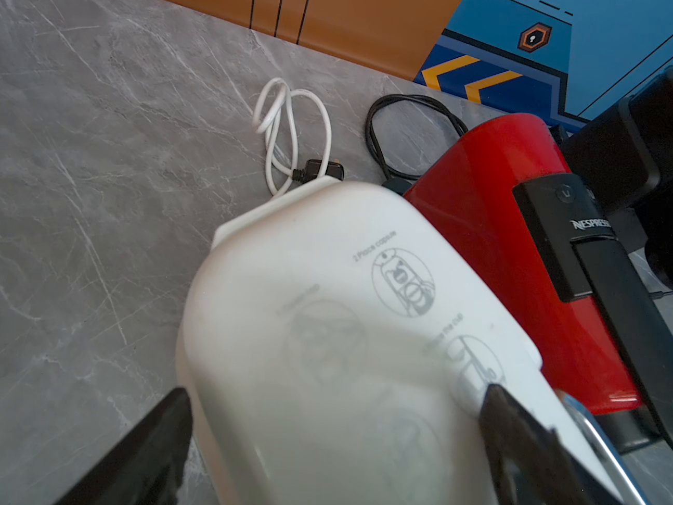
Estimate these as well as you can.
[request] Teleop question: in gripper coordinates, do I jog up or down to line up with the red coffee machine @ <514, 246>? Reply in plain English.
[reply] In gripper coordinates, the vertical direction toward the red coffee machine @ <514, 246> is down.
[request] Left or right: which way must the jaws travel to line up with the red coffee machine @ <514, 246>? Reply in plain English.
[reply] Relative to the gripper, the red coffee machine @ <514, 246> is on the right.
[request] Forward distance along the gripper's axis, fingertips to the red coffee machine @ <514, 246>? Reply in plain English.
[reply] For the fingertips to be even with the red coffee machine @ <514, 246>, the arm must advance 0.128 metres.
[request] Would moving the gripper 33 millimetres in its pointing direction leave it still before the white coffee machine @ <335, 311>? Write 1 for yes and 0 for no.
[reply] 0
